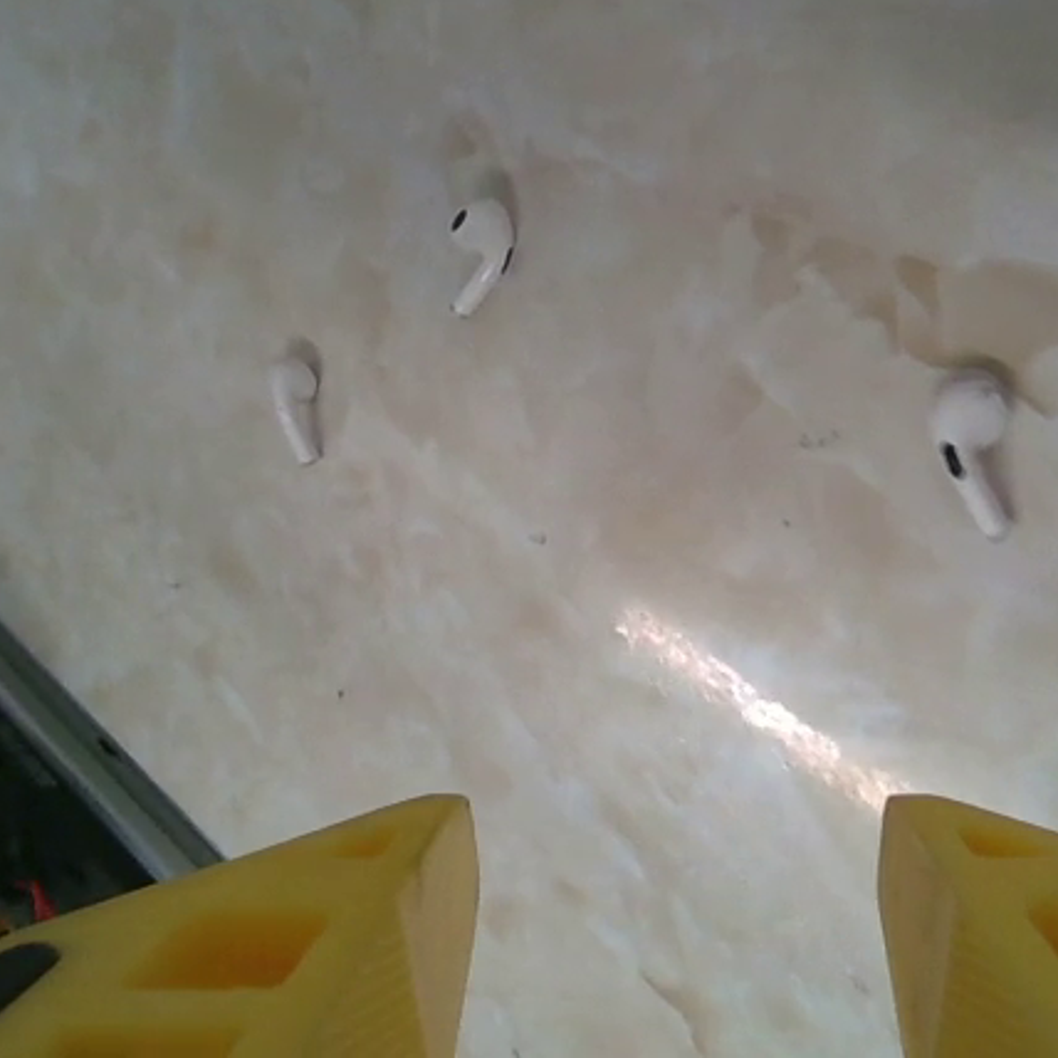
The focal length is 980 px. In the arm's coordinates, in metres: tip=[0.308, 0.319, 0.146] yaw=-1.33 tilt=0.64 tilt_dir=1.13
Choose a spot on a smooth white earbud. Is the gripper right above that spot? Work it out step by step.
Smooth white earbud: pixel (972, 409)
Spot straight below the gripper: (983, 602)
Error right in the image ≈ -0.002 m
Error up in the image ≈ 0.042 m
Image right, in the arm's axes = (cos(yaw), sin(yaw)) = (cos(-1.33), sin(-1.33)) = (0.238, -0.971)
Image up, in the arm's axes = (-sin(yaw), cos(yaw)) = (0.971, 0.238)
Move = error right × image right + error up × image up = -0.002 × (0.238, -0.971) + 0.042 × (0.971, 0.238) = (0.040, 0.012) m
Target = tip + move = (0.308, 0.319) + (0.040, 0.012) = (0.348, 0.331) m
Length of the move = √(0.040² + 0.012²) = 0.042 m
Lined up (within 0.02 m)? 0.042 ≥ 0.02, so no
